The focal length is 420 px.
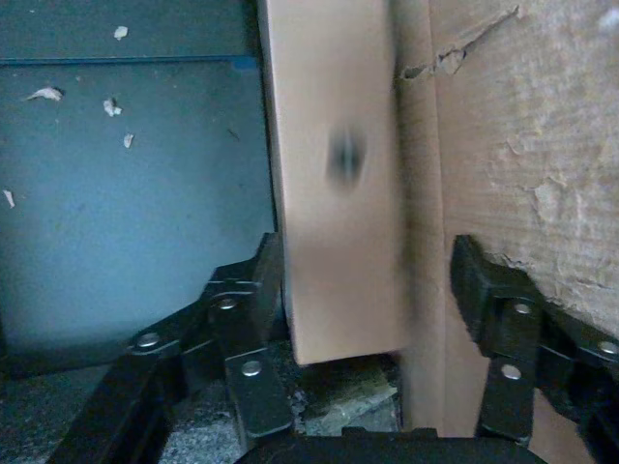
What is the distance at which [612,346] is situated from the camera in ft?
0.305

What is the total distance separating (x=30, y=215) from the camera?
9.66 inches

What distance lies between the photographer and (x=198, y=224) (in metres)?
0.259

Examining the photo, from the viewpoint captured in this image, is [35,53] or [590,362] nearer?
[590,362]

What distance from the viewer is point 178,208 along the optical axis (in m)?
0.256

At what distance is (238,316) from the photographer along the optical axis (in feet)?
0.362

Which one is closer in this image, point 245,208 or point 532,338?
point 532,338

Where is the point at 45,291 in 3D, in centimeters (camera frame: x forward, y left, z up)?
(25.4, 15.1, -3.4)

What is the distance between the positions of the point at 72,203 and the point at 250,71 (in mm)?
126

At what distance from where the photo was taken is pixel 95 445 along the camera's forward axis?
75 mm

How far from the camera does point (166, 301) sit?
0.868ft

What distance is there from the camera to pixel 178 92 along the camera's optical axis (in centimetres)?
24.4

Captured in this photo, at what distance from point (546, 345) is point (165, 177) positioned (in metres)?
0.216

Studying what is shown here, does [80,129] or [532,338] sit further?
[80,129]

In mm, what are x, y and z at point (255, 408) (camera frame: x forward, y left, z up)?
(80, 10, -33)

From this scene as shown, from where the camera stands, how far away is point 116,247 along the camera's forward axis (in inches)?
10.03

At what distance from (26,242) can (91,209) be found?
0.128 feet

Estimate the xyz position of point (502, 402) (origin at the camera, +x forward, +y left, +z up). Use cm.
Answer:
(8.0, -3.8, -3.4)

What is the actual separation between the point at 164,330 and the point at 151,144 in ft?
0.551

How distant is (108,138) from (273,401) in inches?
8.30

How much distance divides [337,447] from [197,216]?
0.206 metres
